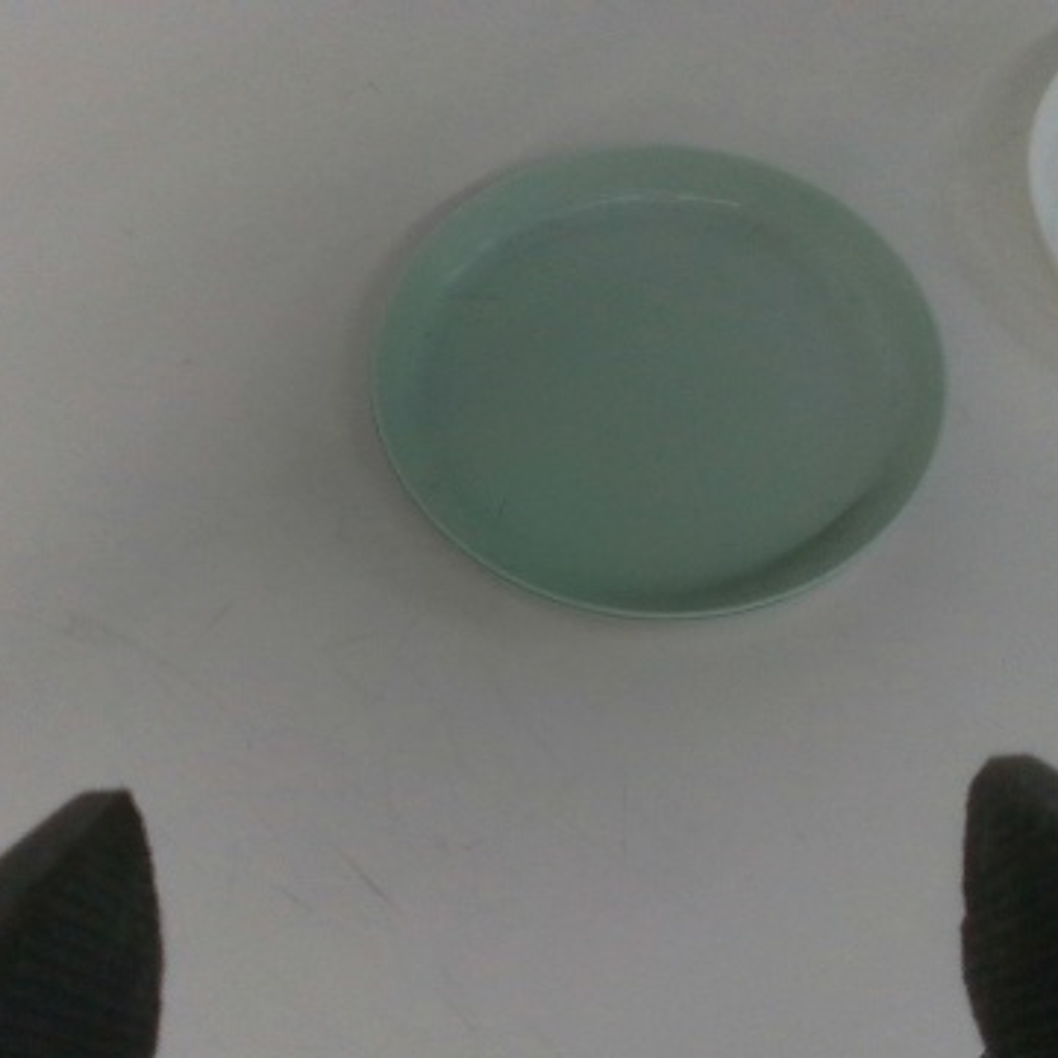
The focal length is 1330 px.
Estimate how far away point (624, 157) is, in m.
0.506
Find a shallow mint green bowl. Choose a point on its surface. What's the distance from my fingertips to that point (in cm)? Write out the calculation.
Where the fingertips would meet: at (572, 876), depth ≈ 11.9 cm
Shallow mint green bowl: at (656, 386), depth ≈ 45.9 cm
Forward = object depth − fingertip depth = 45.9 − 11.9 = 34.0 cm
Right of the fingertips ≈ 4.1 cm
Down from the fingertips ≈ -8.1 cm
Distance = √(forward² + right² + down²) = √(34.0² + 4.1² + (-8.1)²) = 35.2 cm
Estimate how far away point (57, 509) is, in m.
0.432
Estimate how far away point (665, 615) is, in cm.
40.4
